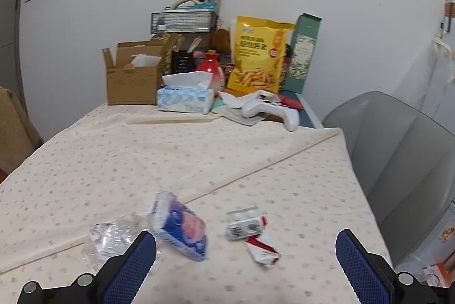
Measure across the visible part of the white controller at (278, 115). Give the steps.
Physical size ≈ 15.0 cm
Opposite edges: (244, 105), (298, 122)
Size in pixels = √((298 − 244)² + (122 − 105)²) = 57 px
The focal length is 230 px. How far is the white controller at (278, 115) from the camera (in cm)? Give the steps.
Distance = focal length × physical size / size in pixels = 230 × 15.0 / 57 = 60.5 cm
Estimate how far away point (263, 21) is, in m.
0.67
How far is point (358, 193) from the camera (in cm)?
39.5
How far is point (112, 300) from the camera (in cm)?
6.2
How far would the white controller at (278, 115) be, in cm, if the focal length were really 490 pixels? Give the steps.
Distance = focal length × physical size / size in pixels = 490 × 15.0 / 57 = 128.9 cm
